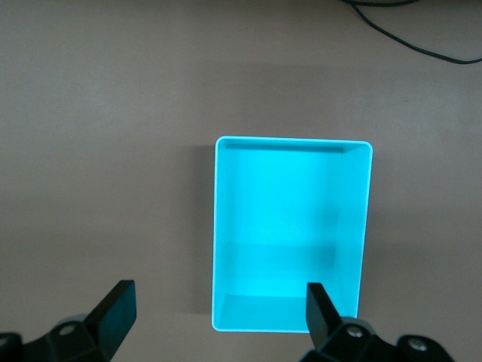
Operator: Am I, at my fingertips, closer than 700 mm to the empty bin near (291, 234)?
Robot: yes
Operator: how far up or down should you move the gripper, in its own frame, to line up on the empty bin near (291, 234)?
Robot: 87 mm down
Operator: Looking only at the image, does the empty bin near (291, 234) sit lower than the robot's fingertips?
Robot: no
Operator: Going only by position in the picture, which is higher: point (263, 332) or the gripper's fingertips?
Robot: the gripper's fingertips
